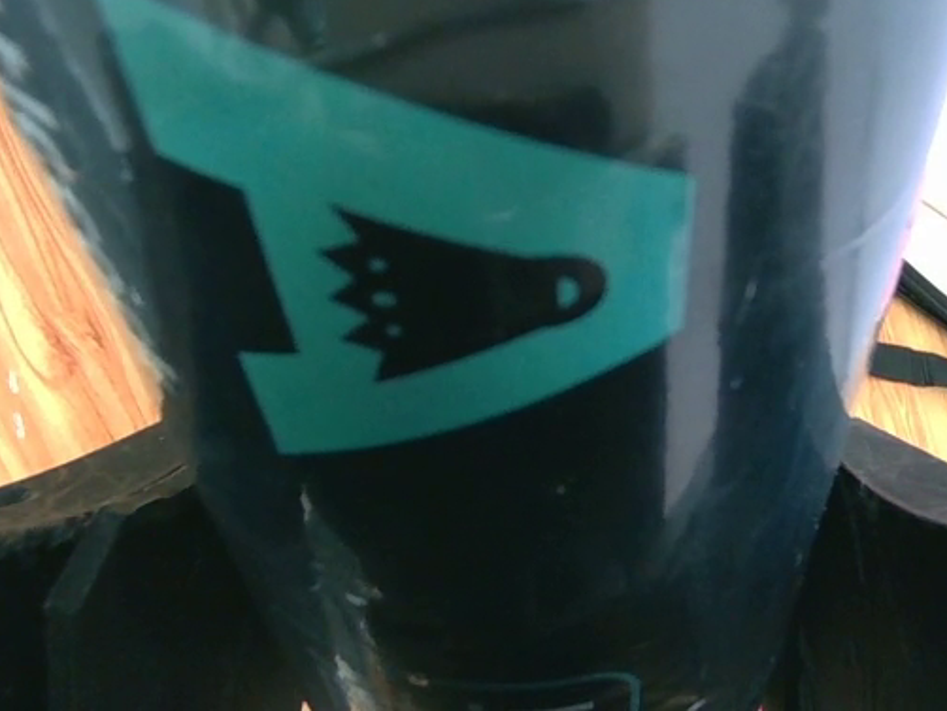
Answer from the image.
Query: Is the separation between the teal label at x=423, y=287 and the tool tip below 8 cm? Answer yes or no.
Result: No
